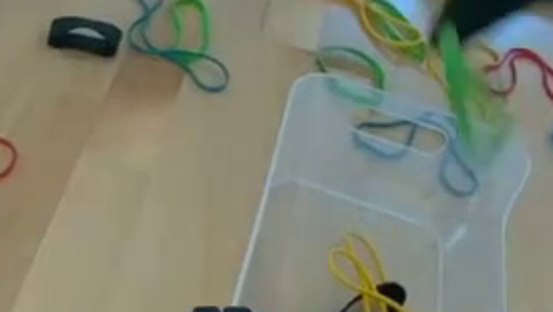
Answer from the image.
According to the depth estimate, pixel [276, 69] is 525 millimetres from the camera.
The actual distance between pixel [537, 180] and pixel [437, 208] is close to 97 millimetres.
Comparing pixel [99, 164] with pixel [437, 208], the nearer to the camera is pixel [99, 164].
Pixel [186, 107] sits 465 millimetres from the camera.
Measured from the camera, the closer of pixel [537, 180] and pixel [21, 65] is pixel [21, 65].
